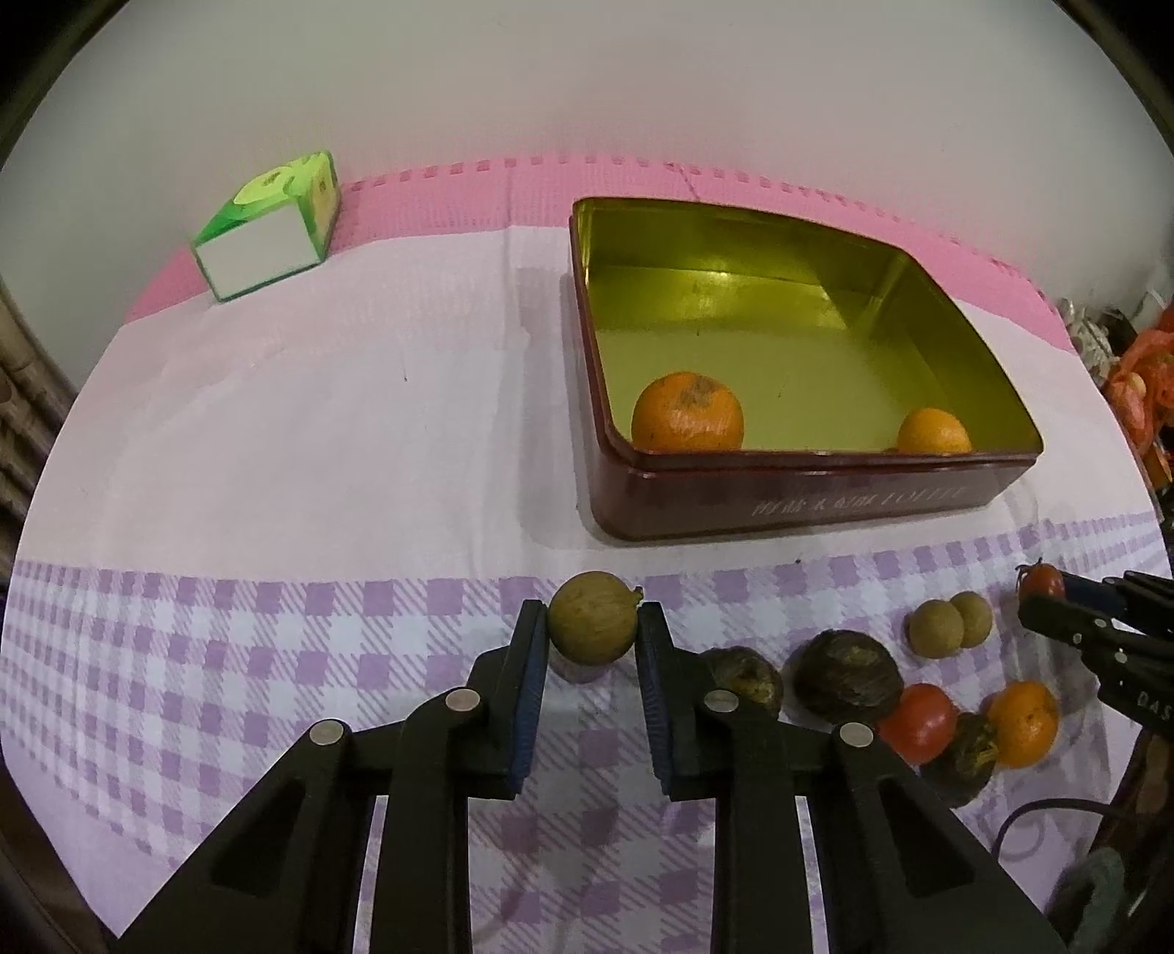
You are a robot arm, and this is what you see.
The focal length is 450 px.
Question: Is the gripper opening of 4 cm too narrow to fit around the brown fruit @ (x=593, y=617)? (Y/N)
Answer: N

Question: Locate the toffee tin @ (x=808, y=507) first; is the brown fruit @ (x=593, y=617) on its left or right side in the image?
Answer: left

